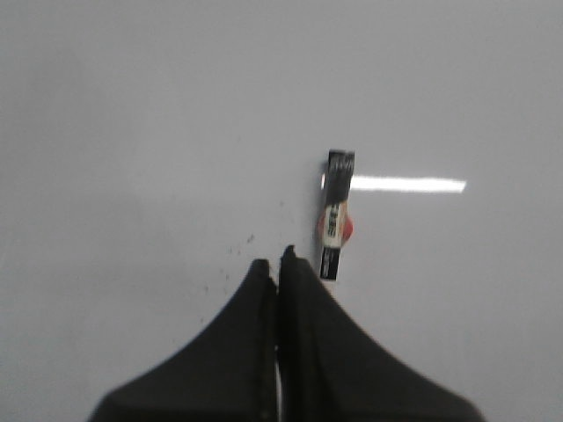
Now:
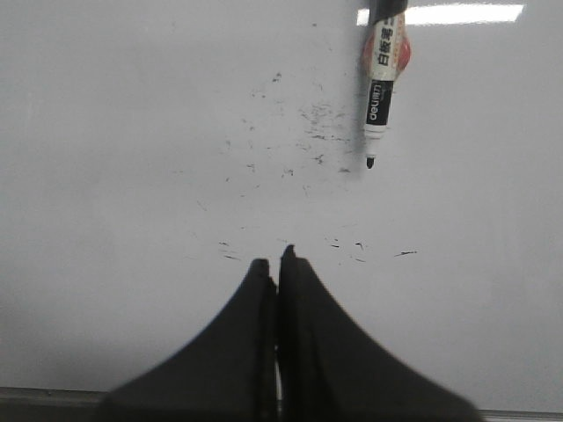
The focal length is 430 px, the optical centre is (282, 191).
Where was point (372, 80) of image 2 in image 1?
[324, 246]
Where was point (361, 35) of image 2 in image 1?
[316, 212]
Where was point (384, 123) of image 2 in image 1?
[334, 278]
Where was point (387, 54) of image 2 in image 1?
[334, 230]
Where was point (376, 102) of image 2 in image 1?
[326, 263]
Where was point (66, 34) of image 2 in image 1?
[87, 195]
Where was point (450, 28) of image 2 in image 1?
[380, 213]
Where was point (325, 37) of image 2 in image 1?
[289, 211]
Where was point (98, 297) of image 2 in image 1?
out of view
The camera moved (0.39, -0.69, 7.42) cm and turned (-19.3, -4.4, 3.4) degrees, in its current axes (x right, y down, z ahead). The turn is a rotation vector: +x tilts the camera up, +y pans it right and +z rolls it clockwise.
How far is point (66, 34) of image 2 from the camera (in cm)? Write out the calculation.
Same point in image 1: (87, 195)
Lens distortion: small
With the camera's turn undone = (87, 195) rotated by (19.3, 4.4, -3.4) degrees = (113, 58)
Parallax in x = 113 - 66 = 47 px
Pixels from centre = 113 - 282 = -169 px
Depth = (focal length * move right - pixels from centre * move ahead) / parallax = (430 * 0.39 - (-169) * 7.42) / 47 = (167.7 - (-1253.98)) / 47 = 1421.68 / 47 = 30.2 cm
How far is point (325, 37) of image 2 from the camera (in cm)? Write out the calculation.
Same point in image 1: (289, 211)
Lens distortion: small
With the camera's turn undone = (289, 211) rotated by (19.3, 4.4, -3.4) degrees = (320, 61)
Parallax in y = 61 - 37 = 24 px
Pixels from centre = 61 - 191 = -130 px
Depth = (focal length * move down - pixels from centre * move ahead) / parallax = (430 * (-0.69) - (-130) * 7.42) / 24 = (-296.7 - (-964.6)) / 24 = 667.9 / 24 = 27.8 cm
